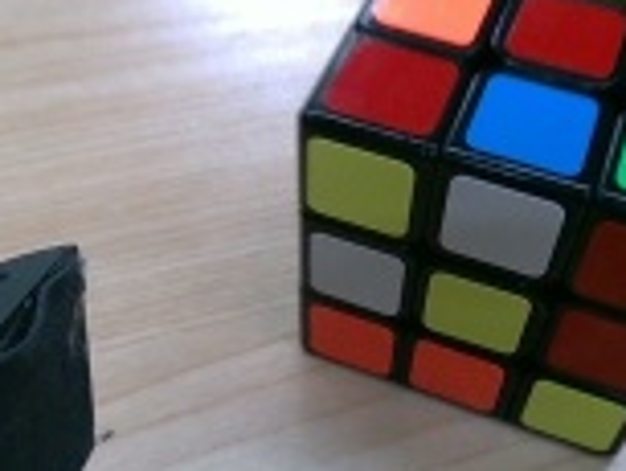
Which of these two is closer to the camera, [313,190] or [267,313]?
[313,190]

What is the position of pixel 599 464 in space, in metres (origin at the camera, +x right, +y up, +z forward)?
(0.047, -0.037, 0.142)

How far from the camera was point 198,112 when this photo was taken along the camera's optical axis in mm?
193

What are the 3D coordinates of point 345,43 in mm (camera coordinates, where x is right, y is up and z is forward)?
(4, 24, 113)

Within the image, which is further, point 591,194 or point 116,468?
point 116,468

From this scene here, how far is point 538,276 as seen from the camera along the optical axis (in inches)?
4.57

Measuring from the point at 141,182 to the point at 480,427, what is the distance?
0.083 metres

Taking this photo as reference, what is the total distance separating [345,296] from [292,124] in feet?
0.213

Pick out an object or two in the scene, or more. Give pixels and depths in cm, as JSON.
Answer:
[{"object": "scrambled colour cube", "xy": [533, 165], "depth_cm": 10.5}]

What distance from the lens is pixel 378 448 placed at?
0.145m

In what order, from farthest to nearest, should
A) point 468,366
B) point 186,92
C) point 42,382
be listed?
point 186,92 > point 468,366 > point 42,382

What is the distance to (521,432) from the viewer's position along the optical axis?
146 mm

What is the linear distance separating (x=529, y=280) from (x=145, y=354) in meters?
0.071

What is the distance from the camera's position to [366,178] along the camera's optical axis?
112mm

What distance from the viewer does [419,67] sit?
0.350ft

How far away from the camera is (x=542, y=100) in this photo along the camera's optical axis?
0.103 meters

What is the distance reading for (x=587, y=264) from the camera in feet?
0.364

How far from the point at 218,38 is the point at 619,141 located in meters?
0.122
